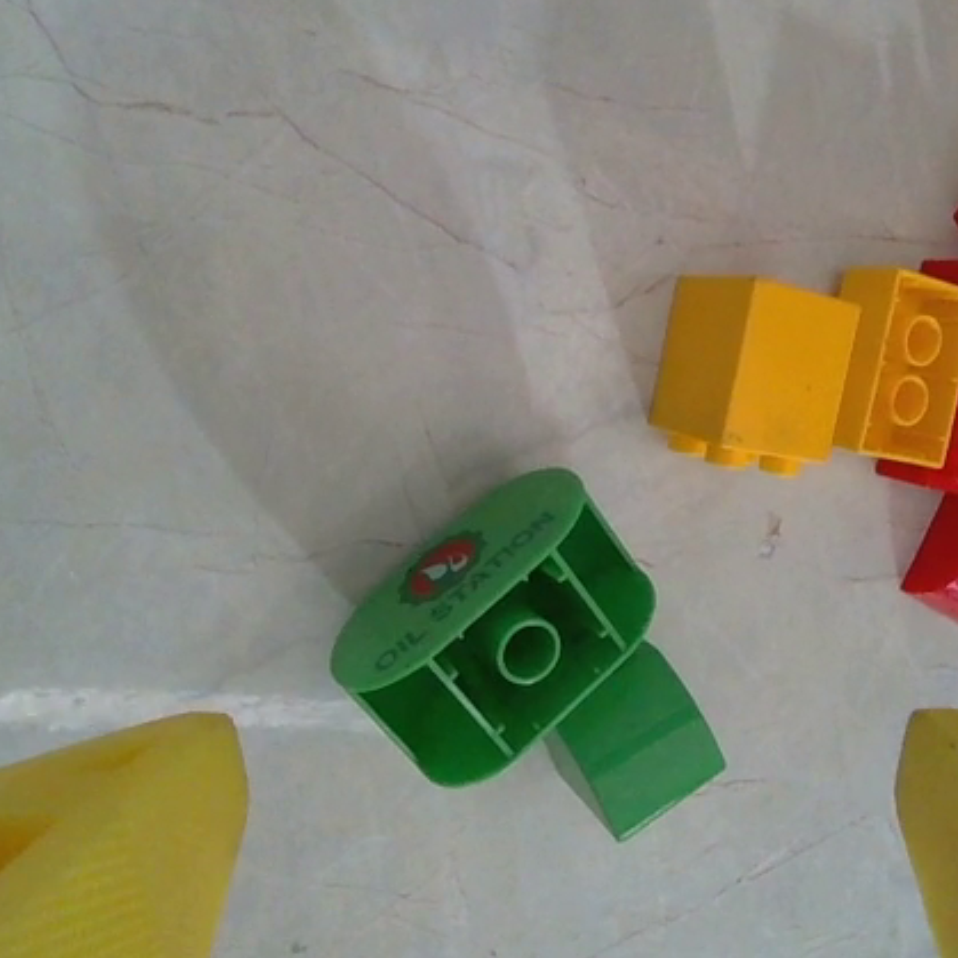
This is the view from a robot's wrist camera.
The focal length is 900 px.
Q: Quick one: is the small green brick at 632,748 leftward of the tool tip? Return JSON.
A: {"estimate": false}
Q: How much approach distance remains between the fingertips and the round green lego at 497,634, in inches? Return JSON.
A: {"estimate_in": 2.7}
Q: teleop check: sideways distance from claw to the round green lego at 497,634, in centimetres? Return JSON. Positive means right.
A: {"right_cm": -1.3}
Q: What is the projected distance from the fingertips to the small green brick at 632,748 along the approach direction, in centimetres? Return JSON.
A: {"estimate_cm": 8.4}
